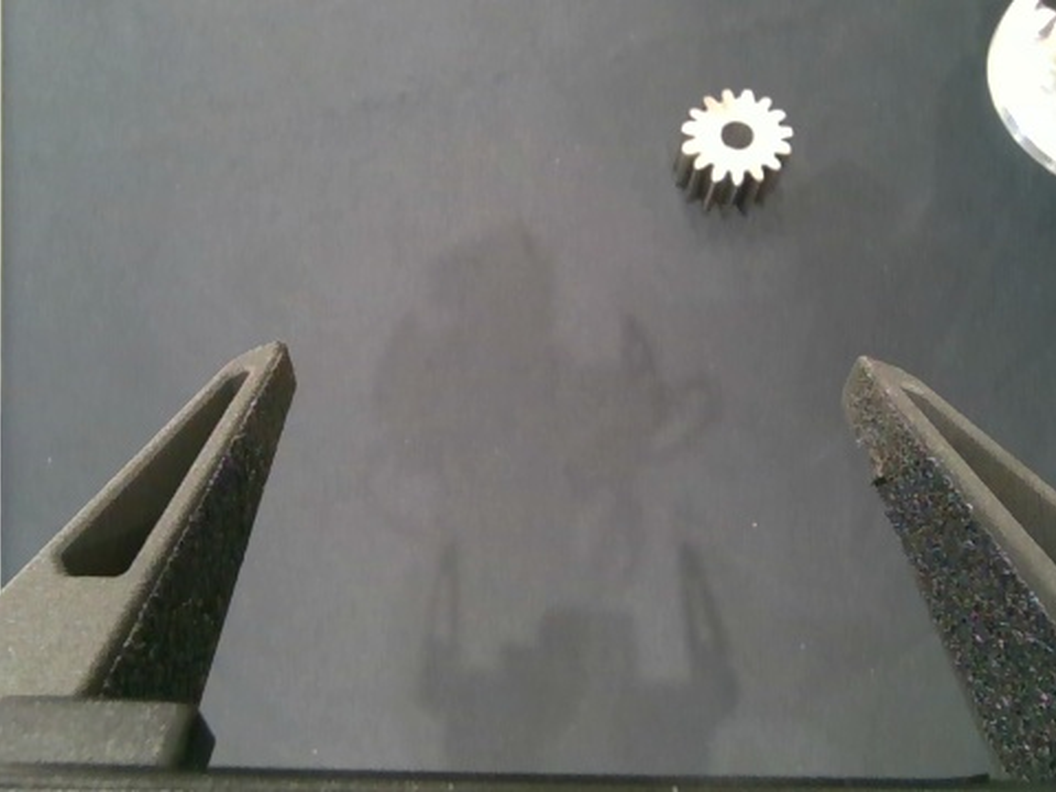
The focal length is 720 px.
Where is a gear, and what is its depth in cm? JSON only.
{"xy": [733, 155], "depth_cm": 33.4}
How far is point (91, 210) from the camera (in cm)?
38.4
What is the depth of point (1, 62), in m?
0.41
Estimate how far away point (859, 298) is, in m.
0.34
